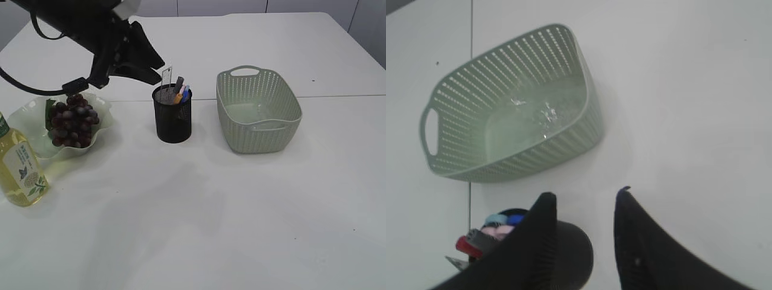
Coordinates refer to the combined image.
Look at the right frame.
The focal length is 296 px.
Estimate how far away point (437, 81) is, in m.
0.552
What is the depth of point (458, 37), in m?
0.579
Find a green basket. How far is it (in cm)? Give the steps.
Position in the image: (447, 96)
Edge pixels: (483, 54), (531, 174)
Span in pixels = √((531 - 483)² + (174 - 54)²) = 129 px
Physical span ≈ 16.8 cm
Depth = focal length × physical span / span in pixels = 296 × 16.8 / 129 = 38.5 cm
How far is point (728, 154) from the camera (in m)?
0.312
